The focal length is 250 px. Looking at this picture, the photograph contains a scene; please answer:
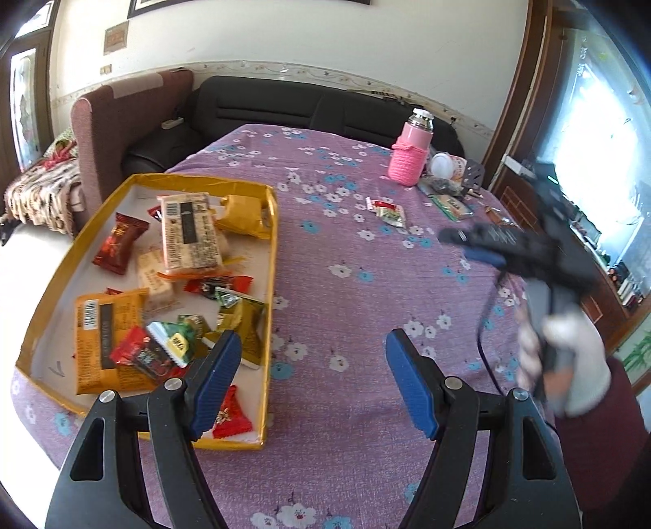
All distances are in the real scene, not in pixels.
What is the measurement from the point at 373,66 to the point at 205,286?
70.81 inches

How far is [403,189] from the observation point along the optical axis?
0.53 metres

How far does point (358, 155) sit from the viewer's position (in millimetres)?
622

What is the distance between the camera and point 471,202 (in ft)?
1.90

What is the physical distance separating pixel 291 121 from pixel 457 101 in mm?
1238

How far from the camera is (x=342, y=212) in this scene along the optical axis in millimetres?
400

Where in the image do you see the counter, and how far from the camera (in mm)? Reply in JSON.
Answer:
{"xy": [366, 407], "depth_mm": 189}

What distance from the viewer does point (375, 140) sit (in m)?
1.41

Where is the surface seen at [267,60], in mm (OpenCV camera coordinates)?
(-316, -1418, 1268)

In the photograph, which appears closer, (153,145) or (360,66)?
(153,145)

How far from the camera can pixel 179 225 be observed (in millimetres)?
229

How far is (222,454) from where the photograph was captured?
0.449 ft

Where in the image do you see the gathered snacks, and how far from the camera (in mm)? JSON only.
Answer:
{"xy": [189, 234], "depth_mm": 228}

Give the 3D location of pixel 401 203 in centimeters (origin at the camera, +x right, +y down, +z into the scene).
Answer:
(17.2, -12.5, 46.0)

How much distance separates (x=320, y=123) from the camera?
4.457 feet

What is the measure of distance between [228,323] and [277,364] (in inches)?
2.18

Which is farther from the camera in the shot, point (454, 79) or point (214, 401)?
point (454, 79)

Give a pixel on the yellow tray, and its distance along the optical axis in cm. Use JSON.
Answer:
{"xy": [271, 252], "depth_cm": 24.3}

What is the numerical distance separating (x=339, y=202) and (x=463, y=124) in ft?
5.84

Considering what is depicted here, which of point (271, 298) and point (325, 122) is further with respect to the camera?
point (325, 122)
